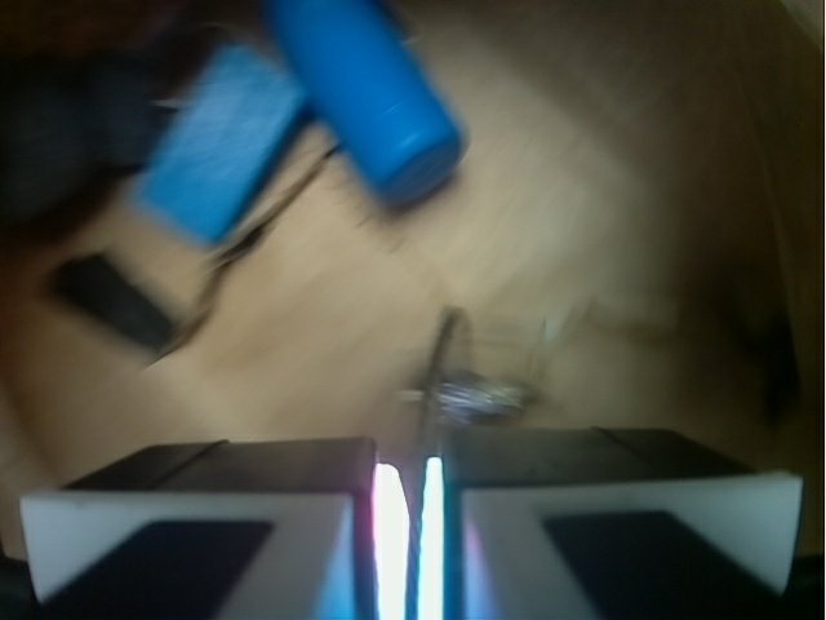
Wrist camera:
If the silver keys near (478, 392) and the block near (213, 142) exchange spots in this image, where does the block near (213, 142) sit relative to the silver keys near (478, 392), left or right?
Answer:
right
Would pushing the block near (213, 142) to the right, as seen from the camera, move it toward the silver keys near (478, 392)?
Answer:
yes
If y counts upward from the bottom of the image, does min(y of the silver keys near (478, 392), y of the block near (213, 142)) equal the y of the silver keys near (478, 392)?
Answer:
yes
